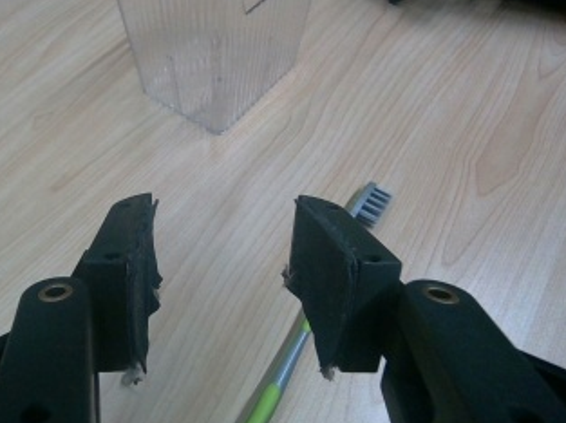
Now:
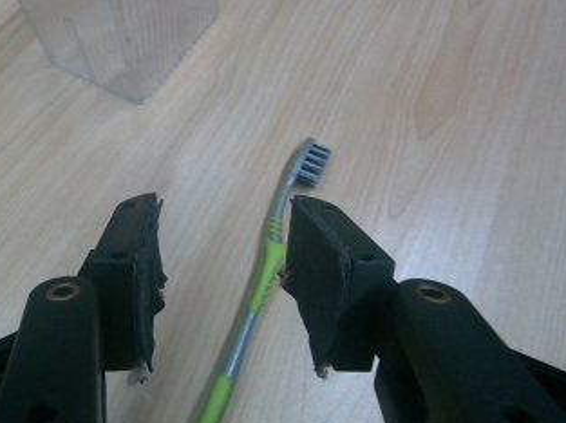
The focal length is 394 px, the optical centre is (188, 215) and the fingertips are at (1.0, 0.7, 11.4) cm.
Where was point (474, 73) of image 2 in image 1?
[540, 139]
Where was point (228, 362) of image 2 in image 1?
[278, 373]
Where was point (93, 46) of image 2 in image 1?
[184, 80]
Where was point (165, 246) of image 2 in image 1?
[228, 264]
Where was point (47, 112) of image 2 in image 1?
[136, 133]
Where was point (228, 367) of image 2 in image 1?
[278, 378]
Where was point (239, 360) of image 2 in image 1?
[289, 373]
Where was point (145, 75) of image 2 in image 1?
[225, 110]
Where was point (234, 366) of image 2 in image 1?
[283, 377]
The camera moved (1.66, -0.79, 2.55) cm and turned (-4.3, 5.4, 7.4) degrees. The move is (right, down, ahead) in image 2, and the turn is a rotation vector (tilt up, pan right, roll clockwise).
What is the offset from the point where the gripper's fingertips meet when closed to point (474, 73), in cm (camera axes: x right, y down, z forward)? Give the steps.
Same point in image 1: (540, 139)
Lens distortion: small
Corrected for the turn = (540, 139) rotated by (4.3, -5.4, -7.4) degrees = (471, 74)
Disparity in x = 471 - 474 = -3 px, too small to triangulate
Depth by eye ≈ 25.1 cm
Right of the camera ≈ 18.5 cm
Down from the camera ≈ -9.2 cm
From the fingertips = (right, down, depth) - fingertips = (18.5, -9.2, 25.1) - (1.0, 0.7, 11.4) = (17.5, -9.9, 13.7) cm
Between the fingers? no
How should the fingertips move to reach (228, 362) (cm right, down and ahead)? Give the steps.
Same point in image 1: (278, 373)
Lens distortion: small
Corrected for the turn = (278, 373) rotated by (4.3, -5.4, -7.4) degrees = (255, 327)
Disparity in y = 327 - 362 = -35 px
Pixels from centre = 327 - 215 = 112 px
Depth = (focal length × move down - pixels from centre × move ahead) / disparity = (394 × (-0.79) - 112 × 2.55) / (-35) = (-311.26 - 285.6) / (-35) = -596.86 / (-35) = 17.1 cm
Right of the camera = (x - centre x) × depth / focal length = (228 - 188) × 17.1 / 394 = 1.7 cm
Down from the camera = (y - centre y) × depth / focal length = (362 - 215) × 17.1 / 394 = 6.4 cm
From the fingertips = (right, down, depth) - fingertips = (1.7, 6.4, 17.1) - (1.0, 0.7, 11.4) = (0.7, 5.7, 5.7) cm
Between the fingers? no
